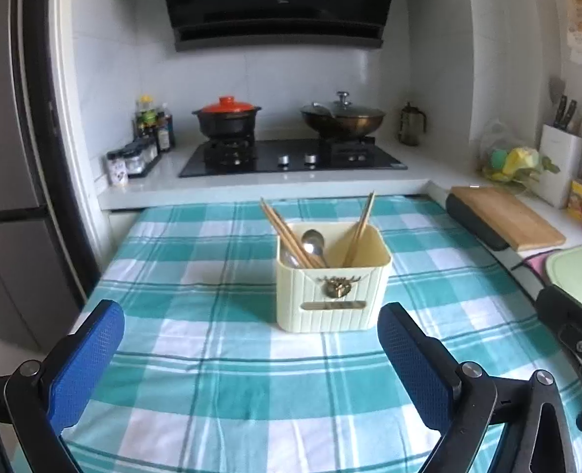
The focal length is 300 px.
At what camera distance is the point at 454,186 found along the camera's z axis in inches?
31.05

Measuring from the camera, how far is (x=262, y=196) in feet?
2.773

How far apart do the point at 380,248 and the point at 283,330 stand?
193 mm

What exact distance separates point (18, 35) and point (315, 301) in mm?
987

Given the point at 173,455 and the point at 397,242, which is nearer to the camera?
the point at 173,455

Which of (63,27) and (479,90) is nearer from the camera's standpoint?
(63,27)

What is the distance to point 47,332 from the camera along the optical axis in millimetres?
961

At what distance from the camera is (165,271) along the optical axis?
57.3cm

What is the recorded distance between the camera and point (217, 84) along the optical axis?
1.174 metres

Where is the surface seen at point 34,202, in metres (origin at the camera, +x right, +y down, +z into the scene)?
(-0.791, -0.094, 0.689)

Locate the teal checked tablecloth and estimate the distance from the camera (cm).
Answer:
[232, 383], 36.9 cm

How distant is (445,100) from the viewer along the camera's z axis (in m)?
1.017

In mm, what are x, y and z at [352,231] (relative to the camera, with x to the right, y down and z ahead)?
(104, -7, 501)

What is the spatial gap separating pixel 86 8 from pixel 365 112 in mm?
994

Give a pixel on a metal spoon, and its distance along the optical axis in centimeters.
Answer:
(313,242), 48.3 centimeters

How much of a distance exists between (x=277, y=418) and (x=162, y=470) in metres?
0.154

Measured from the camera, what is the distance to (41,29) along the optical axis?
0.436 metres

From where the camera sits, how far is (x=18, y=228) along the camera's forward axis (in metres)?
0.718

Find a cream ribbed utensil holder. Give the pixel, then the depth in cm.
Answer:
[333,294], 41.1 cm

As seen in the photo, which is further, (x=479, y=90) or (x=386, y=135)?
(x=386, y=135)
